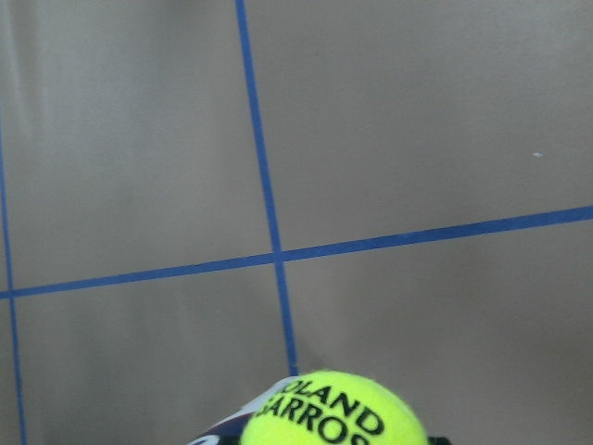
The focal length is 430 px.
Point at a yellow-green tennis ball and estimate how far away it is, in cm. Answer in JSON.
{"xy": [326, 407], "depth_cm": 12.2}
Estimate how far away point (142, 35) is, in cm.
49.3
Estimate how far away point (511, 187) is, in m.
0.340
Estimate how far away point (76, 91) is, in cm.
53.1
